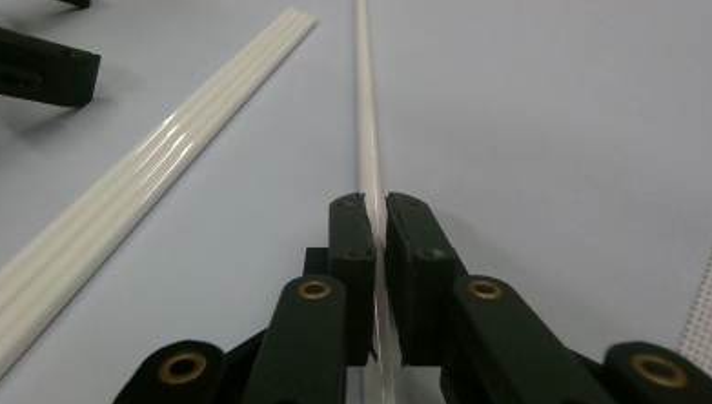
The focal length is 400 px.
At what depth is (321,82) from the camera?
6.02 inches

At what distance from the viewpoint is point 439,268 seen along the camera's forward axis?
7.3 cm

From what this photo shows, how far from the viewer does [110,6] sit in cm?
20.4

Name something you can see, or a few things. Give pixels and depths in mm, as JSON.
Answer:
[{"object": "single chopstick", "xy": [365, 122], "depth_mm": 139}]

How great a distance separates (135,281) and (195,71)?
0.093 meters

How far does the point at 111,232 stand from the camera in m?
0.124

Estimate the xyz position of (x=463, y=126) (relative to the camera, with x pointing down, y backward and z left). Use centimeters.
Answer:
(-2.5, -13.4, -3.6)

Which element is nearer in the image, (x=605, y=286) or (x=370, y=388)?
(x=370, y=388)

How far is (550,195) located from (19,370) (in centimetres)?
15.8

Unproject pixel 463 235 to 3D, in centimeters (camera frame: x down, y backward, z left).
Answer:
(1.0, -11.3, -3.0)

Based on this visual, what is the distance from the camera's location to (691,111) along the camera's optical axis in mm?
127

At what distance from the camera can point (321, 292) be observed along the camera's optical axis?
0.227 ft

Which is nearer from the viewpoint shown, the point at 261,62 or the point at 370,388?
the point at 370,388

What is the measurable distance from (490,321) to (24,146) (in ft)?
0.603

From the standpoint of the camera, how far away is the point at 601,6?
0.517 ft

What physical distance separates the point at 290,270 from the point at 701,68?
15.1 centimetres

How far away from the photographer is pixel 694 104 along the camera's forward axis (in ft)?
0.420

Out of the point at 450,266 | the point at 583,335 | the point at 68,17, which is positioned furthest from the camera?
the point at 68,17
